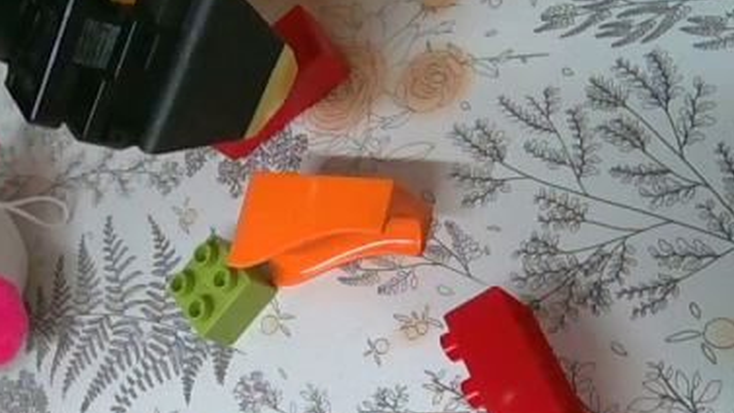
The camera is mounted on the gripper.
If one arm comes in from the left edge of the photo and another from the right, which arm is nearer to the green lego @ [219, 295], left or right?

left

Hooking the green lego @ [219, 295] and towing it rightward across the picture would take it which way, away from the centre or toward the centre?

toward the centre

